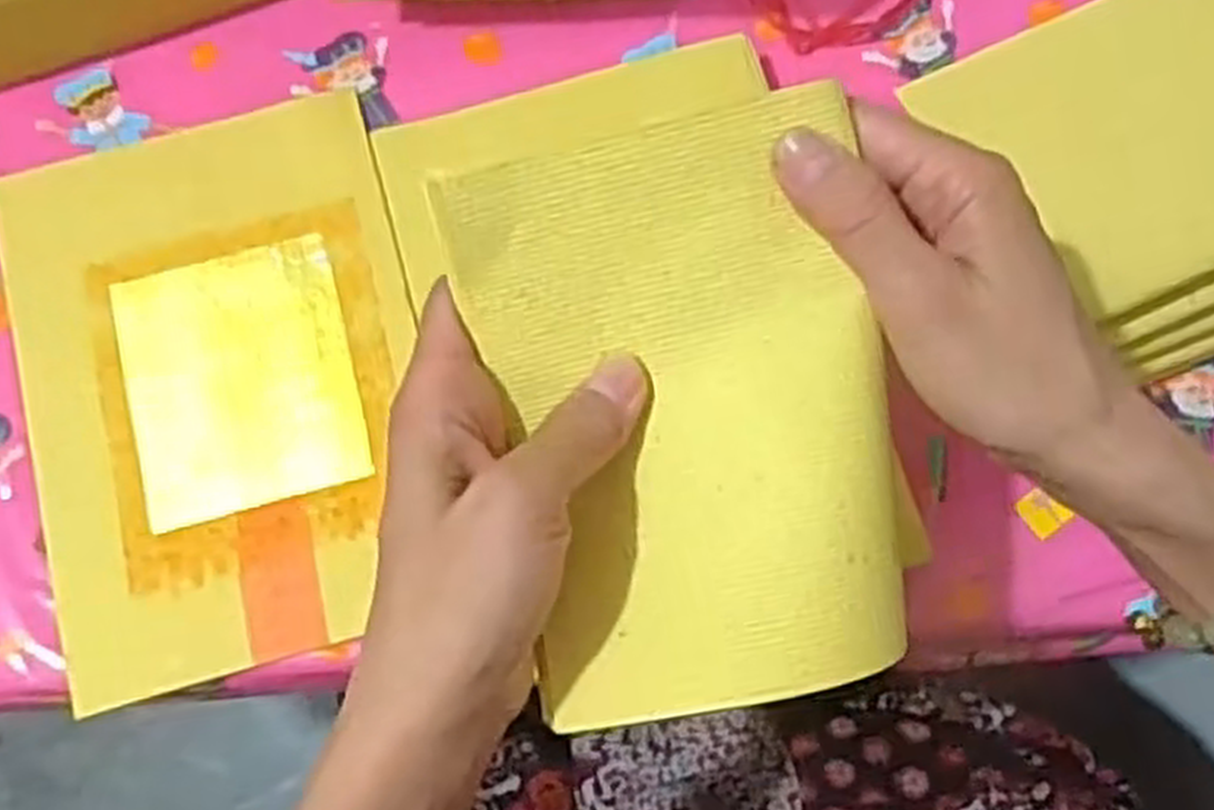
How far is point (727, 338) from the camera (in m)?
0.30
